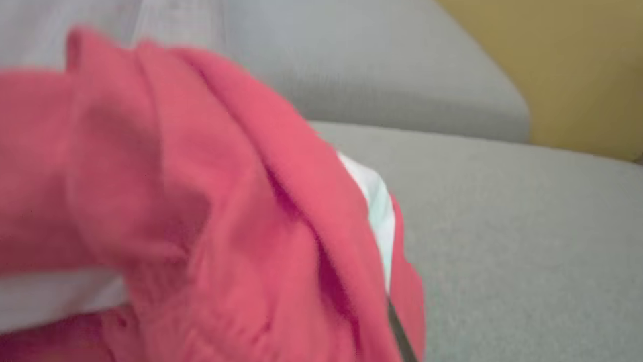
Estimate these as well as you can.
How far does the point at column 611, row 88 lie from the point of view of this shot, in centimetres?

60.1 centimetres

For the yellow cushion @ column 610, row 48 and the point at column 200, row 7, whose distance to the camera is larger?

the point at column 200, row 7

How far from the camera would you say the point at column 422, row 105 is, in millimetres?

587 millimetres

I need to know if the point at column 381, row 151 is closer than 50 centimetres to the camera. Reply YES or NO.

YES

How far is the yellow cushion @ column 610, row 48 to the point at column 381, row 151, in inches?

21.4 inches

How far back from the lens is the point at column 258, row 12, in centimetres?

65.1 centimetres

